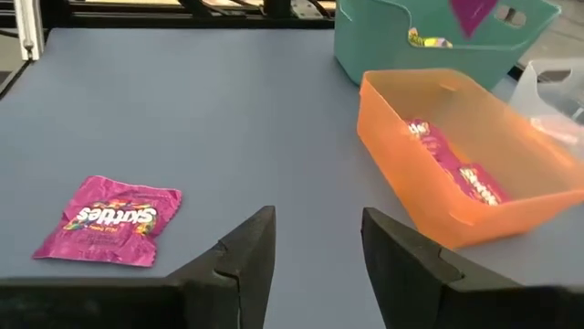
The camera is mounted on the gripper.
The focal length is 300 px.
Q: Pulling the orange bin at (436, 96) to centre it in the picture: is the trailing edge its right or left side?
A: right
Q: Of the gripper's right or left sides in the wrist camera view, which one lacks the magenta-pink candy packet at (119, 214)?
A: right
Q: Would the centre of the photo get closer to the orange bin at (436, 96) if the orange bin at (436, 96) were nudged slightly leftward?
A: yes
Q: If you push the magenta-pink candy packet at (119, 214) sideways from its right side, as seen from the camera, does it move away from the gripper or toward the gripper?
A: away from the gripper
